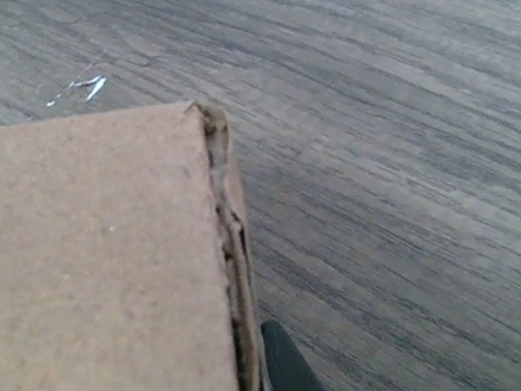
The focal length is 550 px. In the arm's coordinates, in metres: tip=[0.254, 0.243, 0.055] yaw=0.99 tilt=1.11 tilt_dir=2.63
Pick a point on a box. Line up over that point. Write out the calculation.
Box: pixel (17, 306)
Going straight down, the gripper lands at: (233, 352)
Gap right in the picture ≈ -0.010 m
Gap up in the picture ≈ -0.015 m, ignoring height (the point only appears above the landing spot because of the viewpoint)
Picture right, in the arm's axes = (cos(yaw), sin(yaw)) = (cos(0.99), sin(0.99)) = (0.549, 0.836)
Picture up, in the arm's axes = (-sin(yaw), cos(yaw)) = (-0.836, 0.549)
Move = gap right × picture right + gap up × picture up = -0.010 × (0.549, 0.836) + (-0.015) × (-0.836, 0.549) = (0.007, -0.017) m
New position = tip + move = (0.254, 0.243) + (0.007, -0.017) = (0.261, 0.226) m
Length of the move = √(0.007² + (-0.017)²) = 0.018 m
Lined up to begin with (within 0.02 m)? 0.018 < 0.02, so yes
